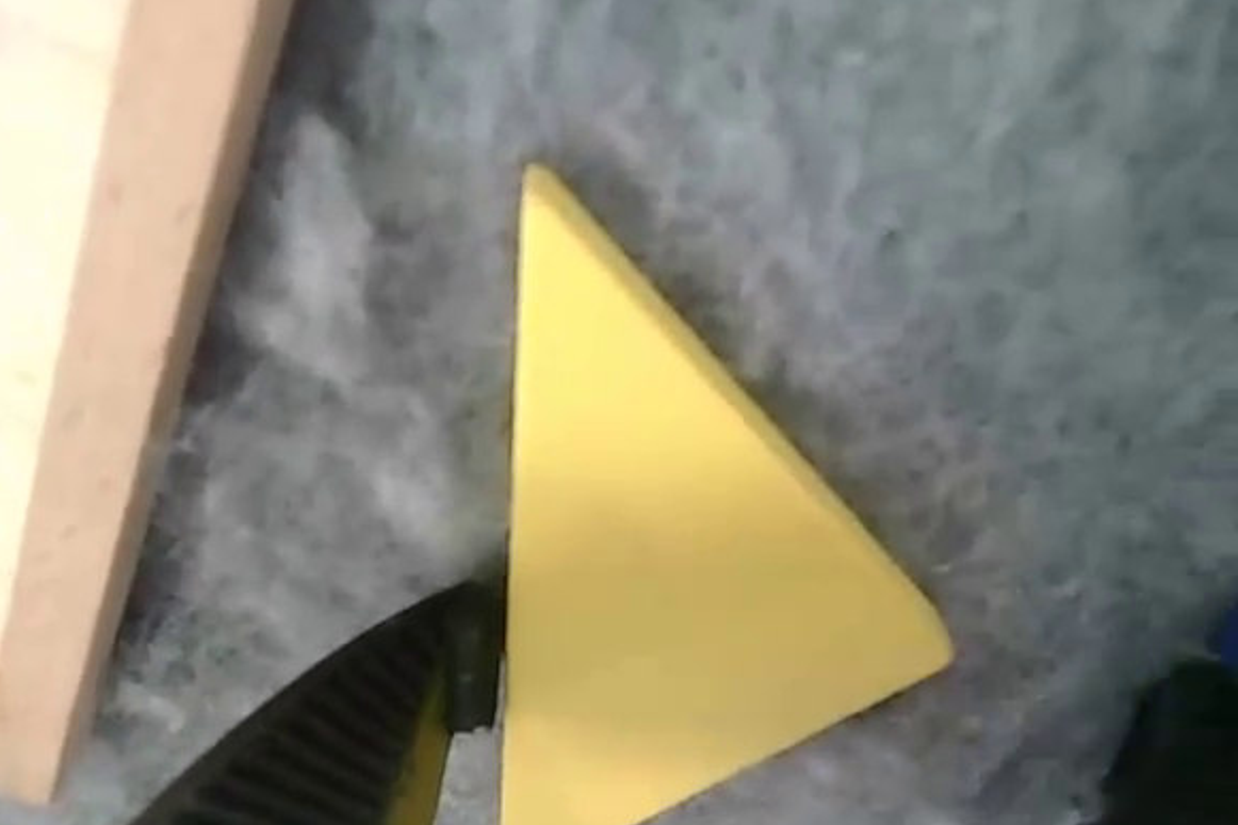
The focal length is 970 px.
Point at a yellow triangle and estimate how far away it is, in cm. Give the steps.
Position in the image: (706, 608)
Edge pixels: (512, 528), (872, 540)
Span in pixels = √((872 - 512)² + (540 - 528)²) = 360 px
Physical span ≈ 3.8 cm
Distance = focal length · physical span / span in pixels = 970 · 3.8 / 360 = 10.2 cm
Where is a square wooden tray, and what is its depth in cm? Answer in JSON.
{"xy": [75, 75], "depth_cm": 8.7}
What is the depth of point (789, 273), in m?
0.094
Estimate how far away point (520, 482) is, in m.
0.101
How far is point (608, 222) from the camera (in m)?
0.093
